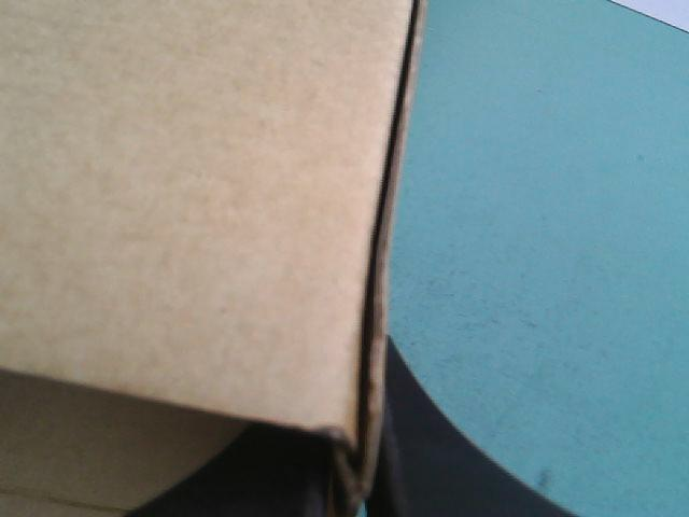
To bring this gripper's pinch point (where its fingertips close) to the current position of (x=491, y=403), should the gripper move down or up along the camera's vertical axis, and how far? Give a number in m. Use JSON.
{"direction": "down", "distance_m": 0.054}

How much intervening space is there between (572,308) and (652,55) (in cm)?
22.6

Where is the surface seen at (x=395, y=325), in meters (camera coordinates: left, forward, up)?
(-0.028, 0.283, -0.049)

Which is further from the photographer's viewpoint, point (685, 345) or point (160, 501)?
point (685, 345)

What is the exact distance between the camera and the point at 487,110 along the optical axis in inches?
14.05

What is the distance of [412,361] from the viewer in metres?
0.28

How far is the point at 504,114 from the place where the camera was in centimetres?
35.7

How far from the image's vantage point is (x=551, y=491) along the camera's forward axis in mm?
256

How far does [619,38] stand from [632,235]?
0.557 ft

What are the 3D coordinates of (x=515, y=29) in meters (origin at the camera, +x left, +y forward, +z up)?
(-0.126, 0.394, 0.150)

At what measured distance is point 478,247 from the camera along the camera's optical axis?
1.017ft

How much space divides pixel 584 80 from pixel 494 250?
0.16m

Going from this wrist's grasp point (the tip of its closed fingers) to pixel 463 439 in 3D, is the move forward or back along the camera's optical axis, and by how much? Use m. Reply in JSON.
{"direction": "back", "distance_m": 0.043}

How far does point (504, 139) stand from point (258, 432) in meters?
0.31

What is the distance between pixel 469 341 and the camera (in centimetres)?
28.4

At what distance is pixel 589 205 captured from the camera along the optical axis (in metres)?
0.33

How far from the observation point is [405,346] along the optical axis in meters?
0.28

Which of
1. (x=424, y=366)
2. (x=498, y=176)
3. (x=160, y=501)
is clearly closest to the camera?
(x=160, y=501)

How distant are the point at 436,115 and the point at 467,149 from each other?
0.102ft

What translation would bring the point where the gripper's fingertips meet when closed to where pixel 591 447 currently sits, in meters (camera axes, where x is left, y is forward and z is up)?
(-0.122, 0.145, -0.074)

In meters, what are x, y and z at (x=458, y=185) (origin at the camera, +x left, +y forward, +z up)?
(-0.071, 0.328, 0.029)

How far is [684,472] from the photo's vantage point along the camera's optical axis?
0.27 m

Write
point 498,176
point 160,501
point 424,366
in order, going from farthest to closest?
1. point 498,176
2. point 424,366
3. point 160,501

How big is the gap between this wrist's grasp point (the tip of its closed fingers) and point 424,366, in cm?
16.2

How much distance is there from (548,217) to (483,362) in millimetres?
103

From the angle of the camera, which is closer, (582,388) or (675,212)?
(582,388)
